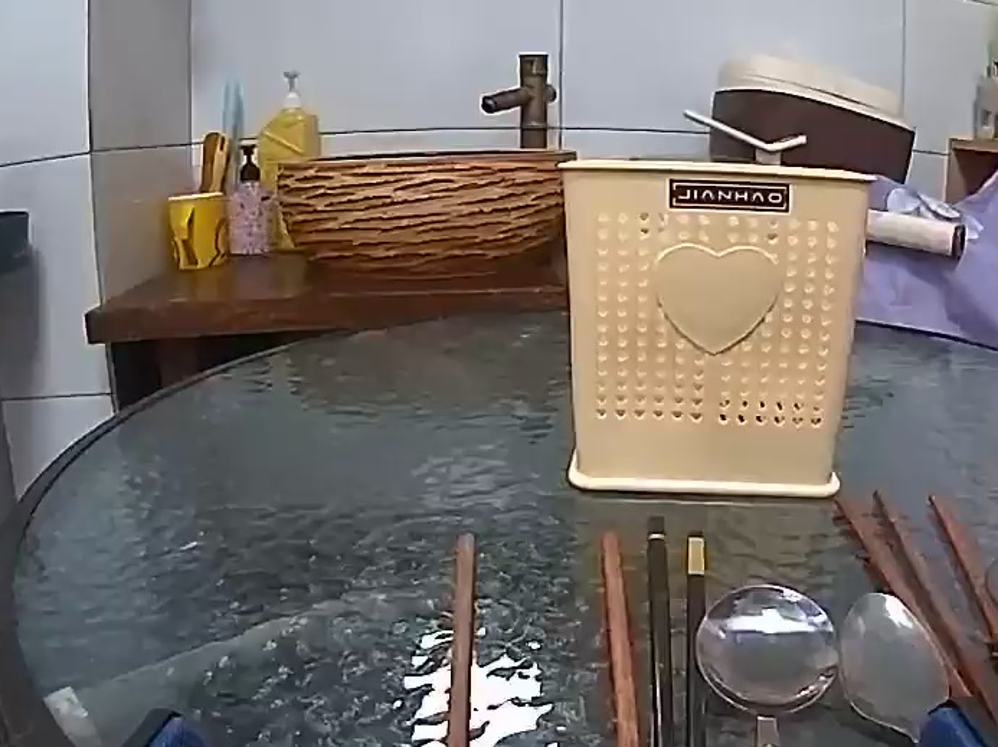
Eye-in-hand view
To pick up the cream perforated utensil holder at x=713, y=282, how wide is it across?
13.1 cm
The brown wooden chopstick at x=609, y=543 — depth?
36.2 cm
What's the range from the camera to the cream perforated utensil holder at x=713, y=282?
39.0 cm
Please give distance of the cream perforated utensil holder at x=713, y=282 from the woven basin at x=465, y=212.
62.8 cm
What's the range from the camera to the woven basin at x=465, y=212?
96.0 cm
